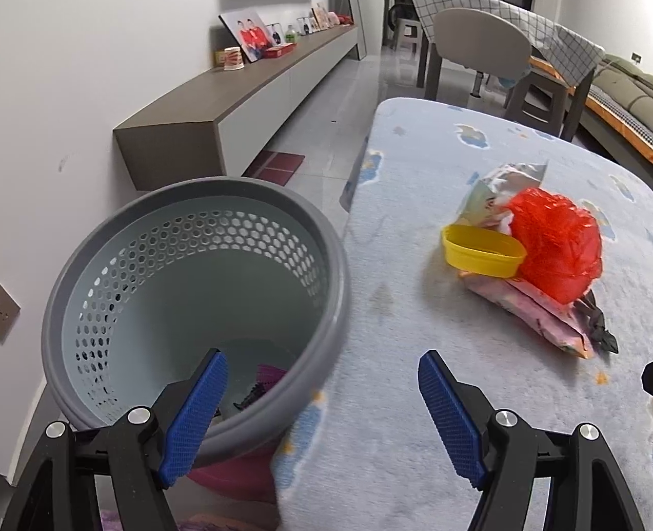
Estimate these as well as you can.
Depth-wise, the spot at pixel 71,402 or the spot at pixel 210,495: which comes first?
spot at pixel 71,402

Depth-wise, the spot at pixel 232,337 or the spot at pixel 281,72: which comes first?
spot at pixel 232,337

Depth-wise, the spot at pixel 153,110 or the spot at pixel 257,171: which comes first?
spot at pixel 153,110

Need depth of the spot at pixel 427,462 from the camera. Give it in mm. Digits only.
150

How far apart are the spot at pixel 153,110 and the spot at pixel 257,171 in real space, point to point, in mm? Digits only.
493

